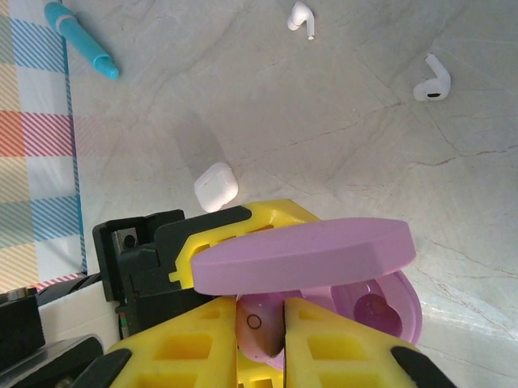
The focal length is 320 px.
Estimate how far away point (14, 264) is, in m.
0.619
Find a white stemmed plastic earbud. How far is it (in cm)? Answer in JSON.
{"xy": [301, 12], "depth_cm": 26.9}
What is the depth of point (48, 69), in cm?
65.1
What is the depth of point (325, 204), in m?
0.287
